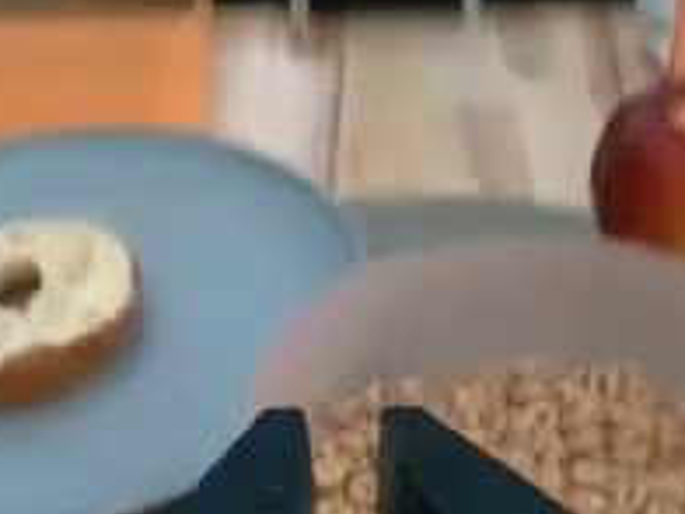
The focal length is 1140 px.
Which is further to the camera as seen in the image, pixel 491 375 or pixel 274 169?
pixel 274 169

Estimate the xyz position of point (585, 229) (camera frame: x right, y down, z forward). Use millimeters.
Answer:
(107, -12, 517)

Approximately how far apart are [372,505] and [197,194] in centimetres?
23.4

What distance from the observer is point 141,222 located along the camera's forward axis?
0.51m

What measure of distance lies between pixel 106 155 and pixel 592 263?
26.4 centimetres

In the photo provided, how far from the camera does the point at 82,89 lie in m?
0.57

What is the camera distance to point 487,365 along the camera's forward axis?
15.28 inches

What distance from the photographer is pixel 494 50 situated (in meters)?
0.68

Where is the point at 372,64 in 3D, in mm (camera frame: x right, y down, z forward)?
(16, -111, 662)

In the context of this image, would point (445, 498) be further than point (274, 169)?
No

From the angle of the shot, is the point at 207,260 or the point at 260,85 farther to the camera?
the point at 260,85

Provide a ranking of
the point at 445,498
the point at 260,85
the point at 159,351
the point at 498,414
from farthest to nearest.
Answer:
the point at 260,85 > the point at 159,351 > the point at 498,414 > the point at 445,498

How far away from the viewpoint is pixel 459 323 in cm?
38.7

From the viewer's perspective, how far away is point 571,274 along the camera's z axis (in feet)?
1.28

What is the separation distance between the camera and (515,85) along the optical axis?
0.64 m

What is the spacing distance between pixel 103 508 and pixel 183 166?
0.718 ft

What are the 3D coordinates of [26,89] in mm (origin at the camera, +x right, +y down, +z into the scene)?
(-162, -86, 571)

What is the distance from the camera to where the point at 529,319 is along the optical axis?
1.282 feet

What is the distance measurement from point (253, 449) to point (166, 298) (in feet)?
1.24

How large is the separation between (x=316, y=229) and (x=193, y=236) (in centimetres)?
5.5

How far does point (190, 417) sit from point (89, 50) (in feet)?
0.77

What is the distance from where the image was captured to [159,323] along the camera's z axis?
17.85 inches

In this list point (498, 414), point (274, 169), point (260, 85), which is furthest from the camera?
point (260, 85)
